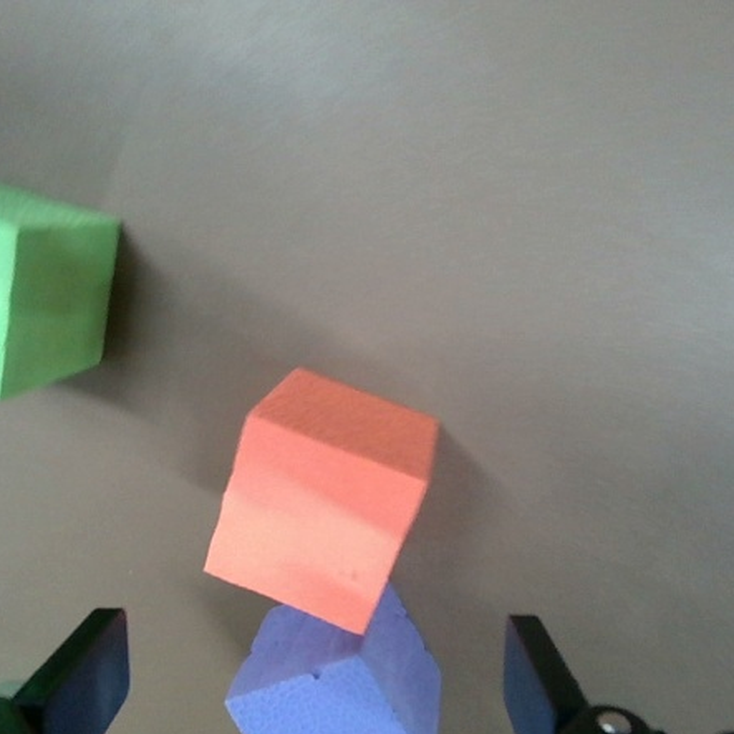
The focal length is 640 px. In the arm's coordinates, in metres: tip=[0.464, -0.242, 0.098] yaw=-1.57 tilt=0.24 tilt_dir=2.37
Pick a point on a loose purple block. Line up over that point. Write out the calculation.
Loose purple block: at (340, 705)
Going straight down, the gripper lands at: (350, 558)
Offset right in the image ≈ -0.005 m
Offset up in the image ≈ -0.059 m
Image right, in the arm's axes = (cos(yaw), sin(yaw)) = (cos(-1.57), sin(-1.57)) = (0.001, -1.000)
Image up, in the arm's axes = (-sin(yaw), cos(yaw)) = (1.000, 0.001)
Move = offset right × image right + offset up × image up = -0.005 × (0.001, -1.000) + (-0.059) × (1.000, 0.001) = (-0.059, 0.005) m
Goal = tip + move = (0.464, -0.242) + (-0.059, 0.005) = (0.405, -0.237) m
Distance to move = √((-0.059)² + 0.005²) = 0.059 m
Lined up to begin with (within 0.02 m)? 0.059 ≥ 0.02, so no
